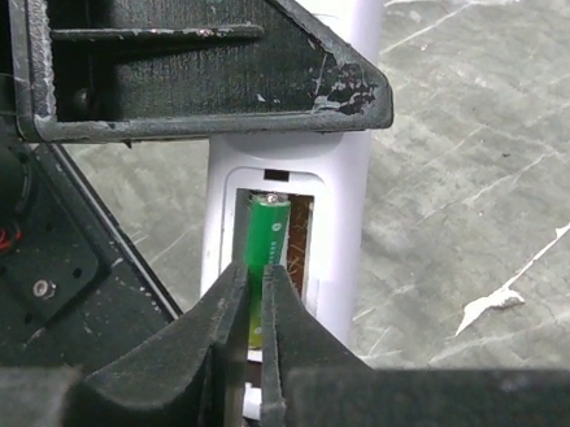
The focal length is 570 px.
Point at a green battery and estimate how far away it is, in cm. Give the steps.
Location: (268, 219)
Edge pixels: (252, 348), (271, 193)
Span in pixels = √((271 - 252)² + (348 - 193)²) = 156 px
Actual span ≈ 4.0 cm
Distance from the camera = focal length × actual span / span in pixels = 570 × 4.0 / 156 = 14.6 cm
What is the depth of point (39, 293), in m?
0.34
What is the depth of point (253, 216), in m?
0.15
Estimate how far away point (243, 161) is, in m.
0.15
